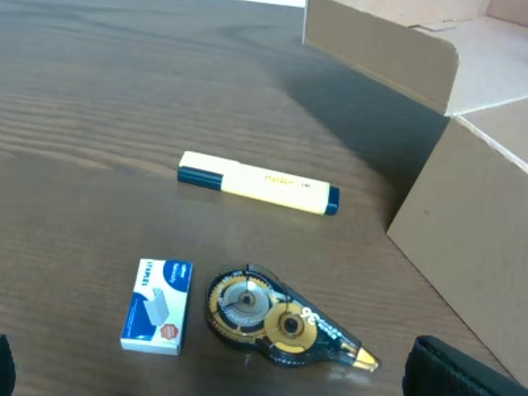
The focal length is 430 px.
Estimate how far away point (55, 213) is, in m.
0.289
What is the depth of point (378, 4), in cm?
32.2
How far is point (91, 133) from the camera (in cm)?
35.0
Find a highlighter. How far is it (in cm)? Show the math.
Position in the image: (298, 192)
Opposite edges: (179, 165), (339, 202)
Span in pixels = sqrt((339 - 179)^2 + (202 - 165)^2) = 164 px
Physical span ≈ 11.7 cm
Depth = focal length * physical span / span in pixels = 430 * 11.7 / 164 = 30.7 cm
